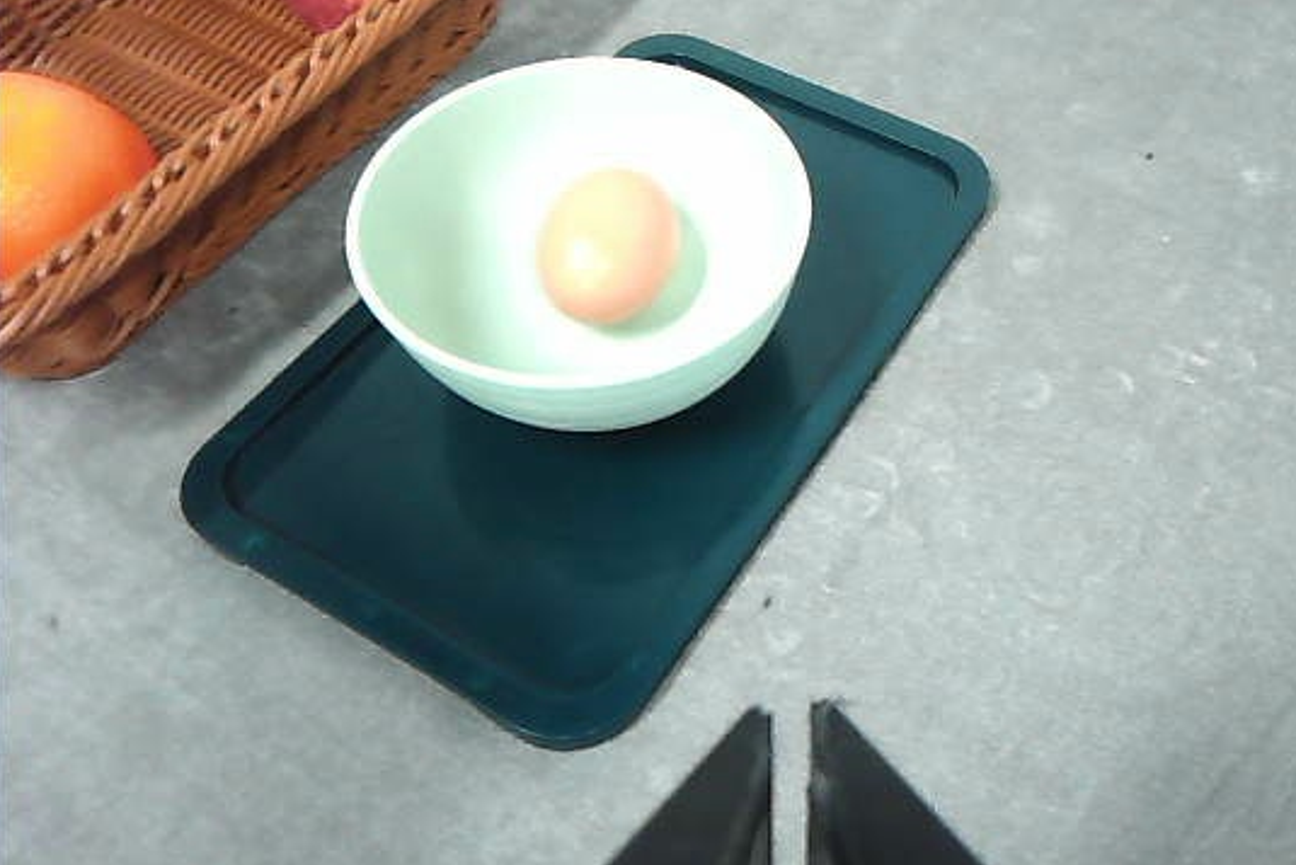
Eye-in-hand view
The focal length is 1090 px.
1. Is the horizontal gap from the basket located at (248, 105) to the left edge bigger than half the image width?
no
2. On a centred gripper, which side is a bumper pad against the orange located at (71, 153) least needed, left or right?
right
